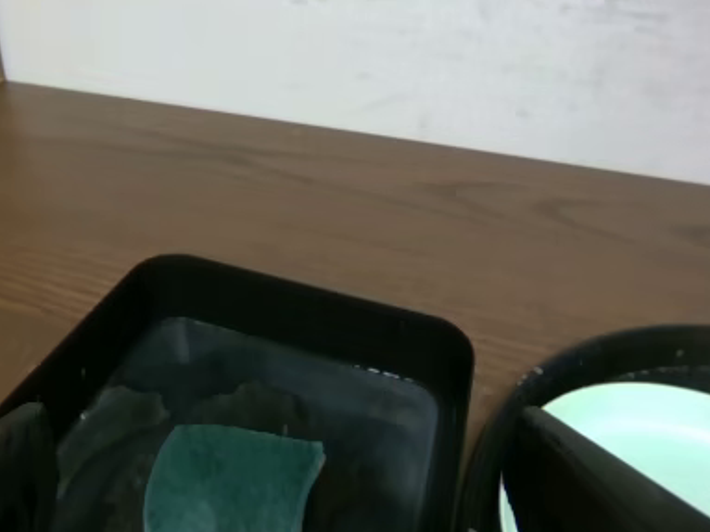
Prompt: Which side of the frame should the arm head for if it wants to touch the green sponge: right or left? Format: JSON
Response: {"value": "left"}

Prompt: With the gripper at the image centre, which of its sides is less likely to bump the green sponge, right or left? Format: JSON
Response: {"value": "right"}

